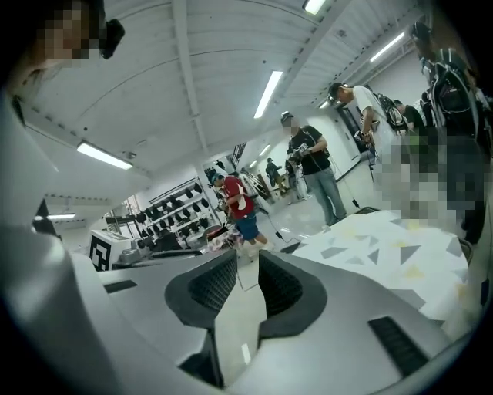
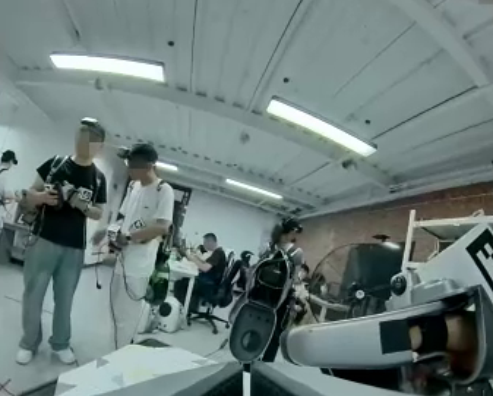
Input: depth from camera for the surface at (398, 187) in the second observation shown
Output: 3.10 meters
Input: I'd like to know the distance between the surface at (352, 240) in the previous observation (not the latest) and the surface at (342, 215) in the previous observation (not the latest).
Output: 1.39 meters
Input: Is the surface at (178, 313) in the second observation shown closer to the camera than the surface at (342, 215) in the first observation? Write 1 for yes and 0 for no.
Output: 0
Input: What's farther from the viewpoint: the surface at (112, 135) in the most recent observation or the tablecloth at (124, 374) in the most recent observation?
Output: the surface at (112, 135) in the most recent observation
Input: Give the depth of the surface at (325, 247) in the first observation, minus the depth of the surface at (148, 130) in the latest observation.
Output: -3.49 meters
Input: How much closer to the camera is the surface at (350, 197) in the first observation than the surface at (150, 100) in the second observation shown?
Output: 1.03 meters
